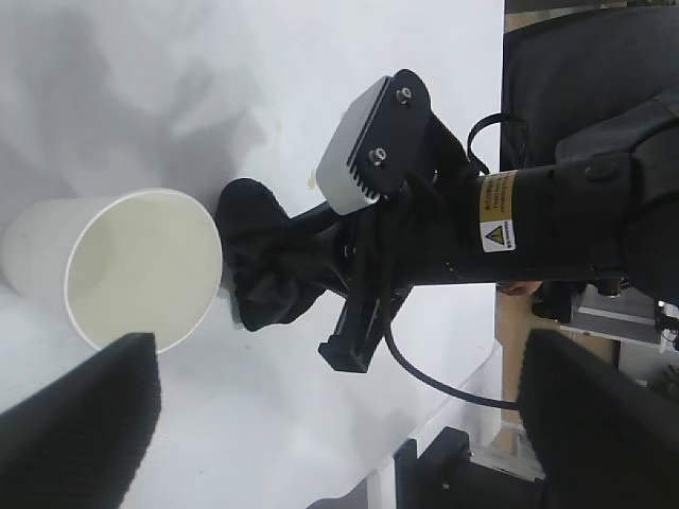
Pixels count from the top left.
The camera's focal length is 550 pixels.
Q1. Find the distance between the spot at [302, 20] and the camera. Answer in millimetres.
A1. 391 millimetres.

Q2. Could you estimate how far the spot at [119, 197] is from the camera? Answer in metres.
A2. 0.204 metres.

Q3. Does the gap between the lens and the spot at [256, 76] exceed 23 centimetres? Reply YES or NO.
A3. YES.

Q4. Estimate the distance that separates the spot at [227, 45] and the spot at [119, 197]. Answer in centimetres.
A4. 17.1 centimetres.

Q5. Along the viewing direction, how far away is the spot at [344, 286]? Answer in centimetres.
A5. 27.6 centimetres.

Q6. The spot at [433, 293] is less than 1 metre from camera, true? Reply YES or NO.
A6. YES.

